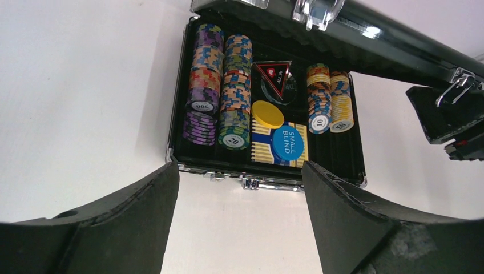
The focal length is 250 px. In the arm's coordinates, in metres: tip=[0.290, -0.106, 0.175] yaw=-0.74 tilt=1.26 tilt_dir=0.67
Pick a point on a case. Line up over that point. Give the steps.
Case: at (353, 28)
Spot straight below the gripper: (181, 195)
Error right in the image ≈ 0.081 m
Error up in the image ≈ 0.110 m
Image right, in the arm's axes = (cos(yaw), sin(yaw)) = (cos(-0.74), sin(-0.74)) = (0.738, -0.674)
Image up, in the arm's axes = (-sin(yaw), cos(yaw)) = (0.674, 0.738)
Move = error right × image right + error up × image up = 0.081 × (0.738, -0.674) + 0.110 × (0.674, 0.738) = (0.134, 0.027) m
Goal = tip + move = (0.290, -0.106) + (0.134, 0.027) = (0.424, -0.079) m
Distance to move = √(0.134² + 0.027²) = 0.137 m
Already lined up (within 0.02 m)? 0.137 ≥ 0.02, so no
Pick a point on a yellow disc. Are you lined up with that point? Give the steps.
Yellow disc: at (267, 115)
Spot straight below the gripper: (181, 195)
Error right in the image ≈ 0.100 m
Error up in the image ≈ 0.107 m
Image right, in the arm's axes = (cos(yaw), sin(yaw)) = (cos(-0.74), sin(-0.74)) = (0.738, -0.674)
Image up, in the arm's axes = (-sin(yaw), cos(yaw)) = (0.674, 0.738)
Move = error right × image right + error up × image up = 0.100 × (0.738, -0.674) + 0.107 × (0.674, 0.738) = (0.146, 0.012) m
Goal = tip + move = (0.290, -0.106) + (0.146, 0.012) = (0.436, -0.094) m
Distance to move = √(0.146² + 0.012²) = 0.146 m
Lined up (within 0.02 m)? 0.146 ≥ 0.02, so no
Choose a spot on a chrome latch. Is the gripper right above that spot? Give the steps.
Chrome latch: at (315, 16)
Spot straight below the gripper: (181, 195)
Error right in the image ≈ 0.043 m
Error up in the image ≈ 0.106 m
Image right, in the arm's axes = (cos(yaw), sin(yaw)) = (cos(-0.74), sin(-0.74)) = (0.738, -0.674)
Image up, in the arm's axes = (-sin(yaw), cos(yaw)) = (0.674, 0.738)
Move = error right × image right + error up × image up = 0.043 × (0.738, -0.674) + 0.106 × (0.674, 0.738) = (0.103, 0.049) m
Goal = tip + move = (0.290, -0.106) + (0.103, 0.049) = (0.393, -0.057) m
Distance to move = √(0.103² + 0.049²) = 0.114 m
Lined up (within 0.02 m)? 0.114 ≥ 0.02, so no
